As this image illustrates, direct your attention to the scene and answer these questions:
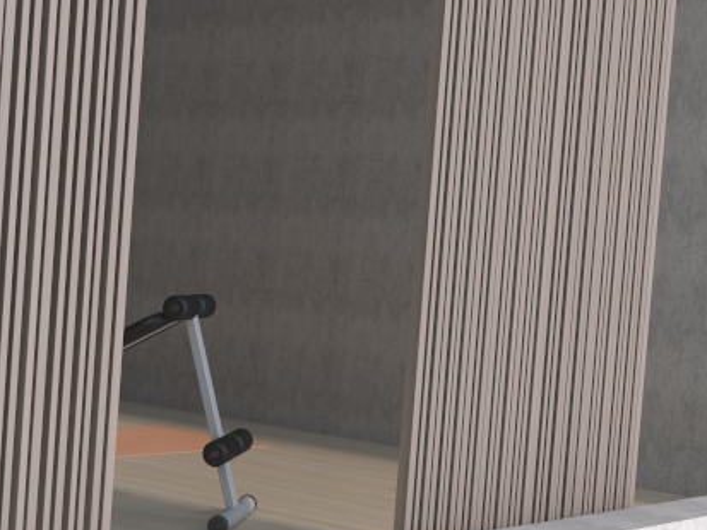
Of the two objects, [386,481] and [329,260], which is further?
[329,260]

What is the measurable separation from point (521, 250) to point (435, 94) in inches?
20.2

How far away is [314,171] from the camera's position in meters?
7.89

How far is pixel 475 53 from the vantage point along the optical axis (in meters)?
3.58

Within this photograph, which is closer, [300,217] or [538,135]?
[538,135]

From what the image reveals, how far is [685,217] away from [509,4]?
312cm

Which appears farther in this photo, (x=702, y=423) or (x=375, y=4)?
(x=375, y=4)

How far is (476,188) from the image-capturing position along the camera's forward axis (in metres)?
3.62

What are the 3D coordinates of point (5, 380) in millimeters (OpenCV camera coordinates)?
(-598, 199, 2582)

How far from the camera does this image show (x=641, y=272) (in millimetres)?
4293

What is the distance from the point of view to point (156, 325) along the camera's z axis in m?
4.85

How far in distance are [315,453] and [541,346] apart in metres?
3.20

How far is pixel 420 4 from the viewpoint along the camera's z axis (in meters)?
7.53

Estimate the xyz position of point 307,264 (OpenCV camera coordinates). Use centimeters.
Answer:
(-24, 0, 789)

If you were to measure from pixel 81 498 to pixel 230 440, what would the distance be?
2.18m

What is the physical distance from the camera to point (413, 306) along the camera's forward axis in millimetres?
3525

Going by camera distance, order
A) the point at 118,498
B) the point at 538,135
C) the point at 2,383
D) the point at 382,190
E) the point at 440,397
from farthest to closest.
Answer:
the point at 382,190, the point at 118,498, the point at 538,135, the point at 440,397, the point at 2,383

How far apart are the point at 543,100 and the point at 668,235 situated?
297cm

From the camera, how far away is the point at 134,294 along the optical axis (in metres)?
8.68

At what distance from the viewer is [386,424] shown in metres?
7.53

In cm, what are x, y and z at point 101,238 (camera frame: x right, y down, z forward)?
(-45, -5, 269)

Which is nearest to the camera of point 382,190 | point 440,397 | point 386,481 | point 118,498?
point 440,397

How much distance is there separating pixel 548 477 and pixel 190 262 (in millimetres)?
4678
